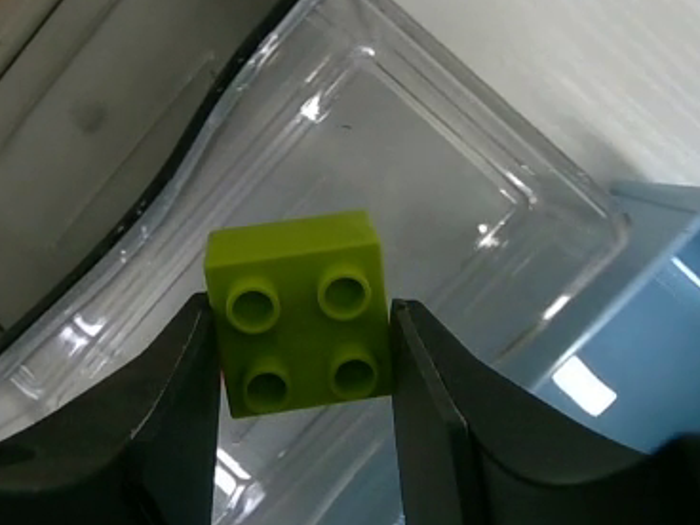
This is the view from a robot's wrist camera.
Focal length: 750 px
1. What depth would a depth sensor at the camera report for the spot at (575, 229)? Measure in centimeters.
roughly 19.8 cm
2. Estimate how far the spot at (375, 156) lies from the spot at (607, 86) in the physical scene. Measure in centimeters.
roughly 6.7 cm
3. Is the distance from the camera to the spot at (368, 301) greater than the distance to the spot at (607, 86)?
no
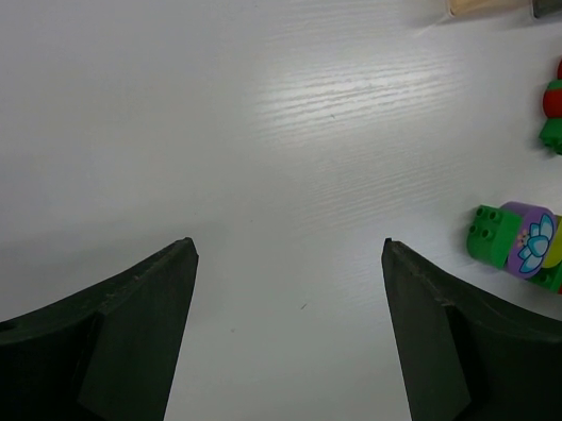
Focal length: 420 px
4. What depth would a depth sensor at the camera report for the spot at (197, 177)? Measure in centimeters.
roughly 30.3 cm
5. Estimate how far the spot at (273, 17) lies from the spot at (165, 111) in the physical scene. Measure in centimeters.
roughly 10.2 cm
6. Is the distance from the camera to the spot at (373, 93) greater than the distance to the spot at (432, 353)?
yes
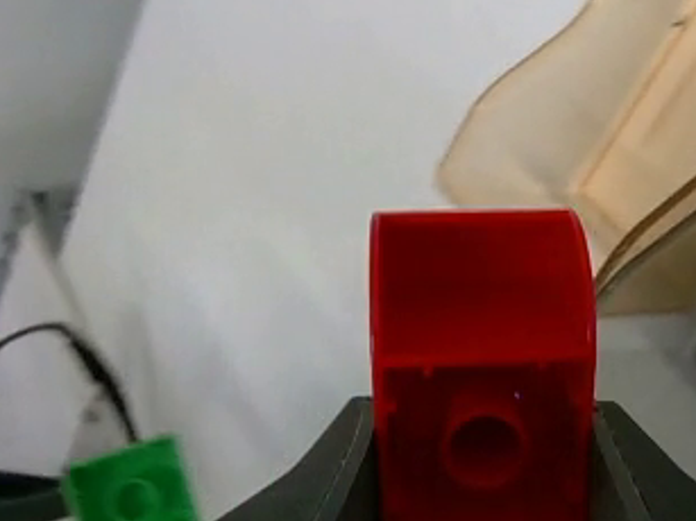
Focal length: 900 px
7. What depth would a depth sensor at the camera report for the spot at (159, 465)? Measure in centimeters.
roughly 27.6 cm
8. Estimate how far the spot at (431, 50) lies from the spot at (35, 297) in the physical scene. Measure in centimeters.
roughly 50.9 cm
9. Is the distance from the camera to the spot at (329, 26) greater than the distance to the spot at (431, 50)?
yes
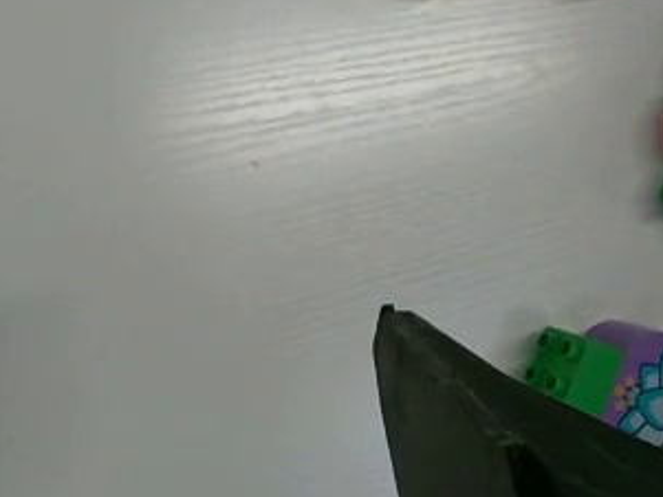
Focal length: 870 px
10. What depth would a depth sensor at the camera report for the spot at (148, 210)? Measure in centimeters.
roughly 34.8 cm
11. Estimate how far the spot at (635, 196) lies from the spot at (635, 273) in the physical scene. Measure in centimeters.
roughly 3.6 cm
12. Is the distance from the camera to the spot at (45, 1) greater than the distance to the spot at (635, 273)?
no
